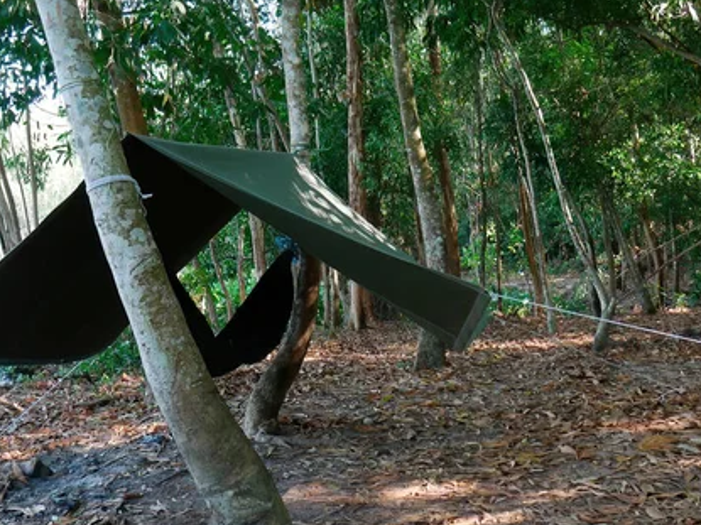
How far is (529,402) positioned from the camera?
402 cm

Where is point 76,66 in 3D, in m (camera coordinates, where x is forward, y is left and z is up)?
(2.18, 0.80, 0.57)

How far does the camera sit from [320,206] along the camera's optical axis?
2.88 meters

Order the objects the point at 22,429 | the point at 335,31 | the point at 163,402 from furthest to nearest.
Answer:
the point at 335,31
the point at 22,429
the point at 163,402

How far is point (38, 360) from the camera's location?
10.6ft

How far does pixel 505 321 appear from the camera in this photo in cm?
860

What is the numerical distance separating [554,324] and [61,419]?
482 centimetres

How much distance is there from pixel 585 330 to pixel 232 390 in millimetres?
3919

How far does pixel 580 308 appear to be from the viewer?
1109 centimetres

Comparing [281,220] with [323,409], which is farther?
[323,409]

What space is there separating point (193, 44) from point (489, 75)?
5.73 meters

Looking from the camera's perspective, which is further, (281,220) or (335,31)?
(335,31)

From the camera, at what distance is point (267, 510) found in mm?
2205

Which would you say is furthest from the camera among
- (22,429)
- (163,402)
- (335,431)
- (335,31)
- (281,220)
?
(335,31)

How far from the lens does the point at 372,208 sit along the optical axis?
30.5 feet

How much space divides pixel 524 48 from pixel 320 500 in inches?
249

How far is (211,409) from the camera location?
2134mm

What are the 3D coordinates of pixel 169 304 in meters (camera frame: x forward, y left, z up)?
(2.14, 0.52, -0.12)

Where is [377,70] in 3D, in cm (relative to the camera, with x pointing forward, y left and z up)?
(841, -30, 216)

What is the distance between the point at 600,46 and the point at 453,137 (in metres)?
1.73

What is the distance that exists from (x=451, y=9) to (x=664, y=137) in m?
3.45

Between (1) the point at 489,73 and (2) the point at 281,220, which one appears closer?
(2) the point at 281,220

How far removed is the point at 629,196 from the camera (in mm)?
8200
